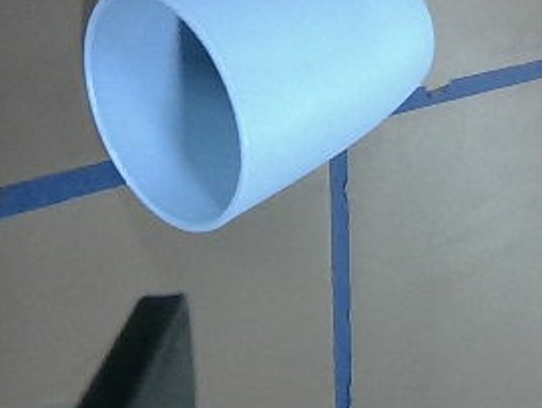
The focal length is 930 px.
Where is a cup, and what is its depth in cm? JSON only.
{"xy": [233, 75], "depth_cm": 26.2}
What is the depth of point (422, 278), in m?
0.439
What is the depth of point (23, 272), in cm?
30.2
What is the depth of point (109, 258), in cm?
32.3
